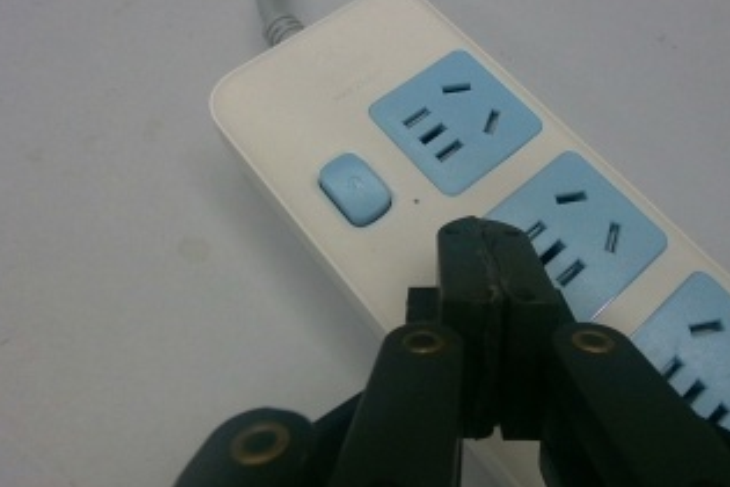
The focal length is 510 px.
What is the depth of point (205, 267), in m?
0.143
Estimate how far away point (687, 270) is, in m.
0.118
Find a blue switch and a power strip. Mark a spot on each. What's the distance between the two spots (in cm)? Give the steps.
Blue switch: pixel (355, 191), depth ≈ 12.0 cm
Power strip: pixel (390, 137), depth ≈ 12.7 cm
Offset across the image ≈ 1.6 cm
Depth offset = 12.7 - 12.0 = 0.7 cm
Distance = sqrt(offset across the image^2 + depth offset^2) = sqrt(1.6^2 + 0.7^2) = 1.7 cm
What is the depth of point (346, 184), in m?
0.120
